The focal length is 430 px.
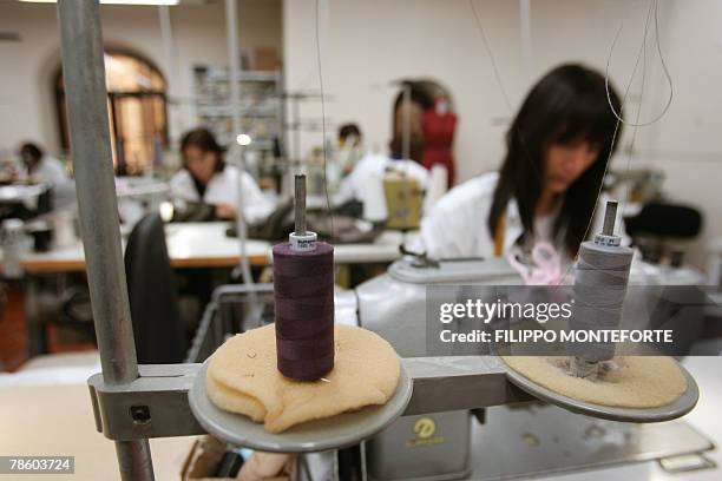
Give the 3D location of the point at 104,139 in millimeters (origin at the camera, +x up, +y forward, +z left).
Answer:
(74, 320, 189)

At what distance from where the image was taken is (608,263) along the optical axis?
35 cm

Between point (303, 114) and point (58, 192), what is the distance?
2563mm

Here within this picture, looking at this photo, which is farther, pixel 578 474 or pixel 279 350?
pixel 578 474

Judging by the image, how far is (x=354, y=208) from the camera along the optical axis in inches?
93.0

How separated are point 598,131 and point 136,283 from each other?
888mm

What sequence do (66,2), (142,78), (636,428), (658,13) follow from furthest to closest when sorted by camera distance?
(142,78) → (636,428) → (658,13) → (66,2)

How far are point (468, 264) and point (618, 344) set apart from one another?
28cm

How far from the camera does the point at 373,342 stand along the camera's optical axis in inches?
16.2

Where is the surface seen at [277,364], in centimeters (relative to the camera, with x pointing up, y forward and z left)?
(-10, 35, 7)

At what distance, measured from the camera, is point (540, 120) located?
2.80ft

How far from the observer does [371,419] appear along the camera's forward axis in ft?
1.04

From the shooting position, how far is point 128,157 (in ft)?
8.86

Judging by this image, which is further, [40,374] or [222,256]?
[222,256]

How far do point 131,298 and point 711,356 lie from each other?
35.7 inches

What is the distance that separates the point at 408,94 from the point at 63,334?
2.39 m

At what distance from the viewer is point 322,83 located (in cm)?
51

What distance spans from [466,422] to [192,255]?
1.66 metres

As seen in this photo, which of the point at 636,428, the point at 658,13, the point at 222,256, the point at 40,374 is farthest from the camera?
the point at 222,256

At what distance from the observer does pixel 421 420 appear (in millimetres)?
577

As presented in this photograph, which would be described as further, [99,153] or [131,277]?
[131,277]

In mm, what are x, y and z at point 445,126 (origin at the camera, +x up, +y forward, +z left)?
(1009, 3848, -748)

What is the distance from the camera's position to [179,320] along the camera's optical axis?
113 cm
